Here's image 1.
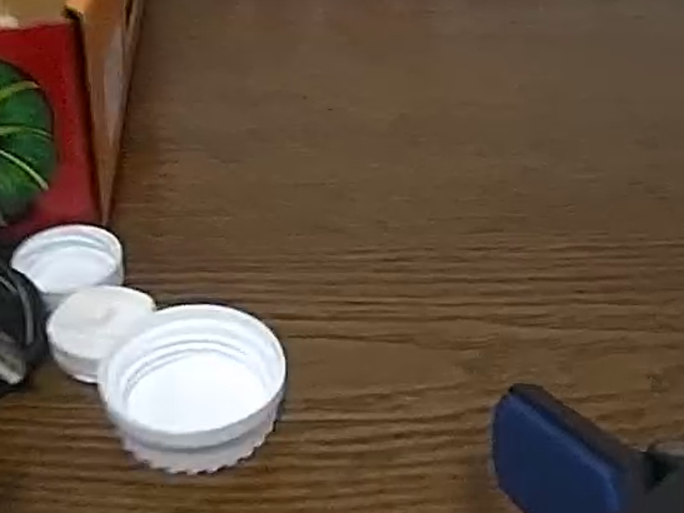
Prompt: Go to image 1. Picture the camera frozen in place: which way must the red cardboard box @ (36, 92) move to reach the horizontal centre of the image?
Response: right

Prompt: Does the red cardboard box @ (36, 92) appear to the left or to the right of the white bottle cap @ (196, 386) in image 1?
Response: left

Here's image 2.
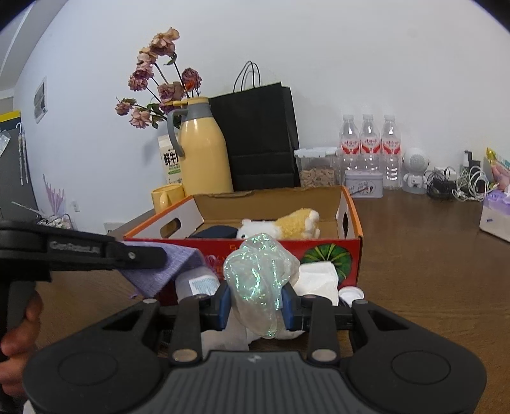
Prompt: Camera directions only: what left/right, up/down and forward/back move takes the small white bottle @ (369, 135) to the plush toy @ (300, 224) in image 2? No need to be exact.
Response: 27 cm to the left, 27 cm down, 27 cm back

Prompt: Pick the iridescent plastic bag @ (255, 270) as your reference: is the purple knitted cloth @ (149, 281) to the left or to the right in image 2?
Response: left

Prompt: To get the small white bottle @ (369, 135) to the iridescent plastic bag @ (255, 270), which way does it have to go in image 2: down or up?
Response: down

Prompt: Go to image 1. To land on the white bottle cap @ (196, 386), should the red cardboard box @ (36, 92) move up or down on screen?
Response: down

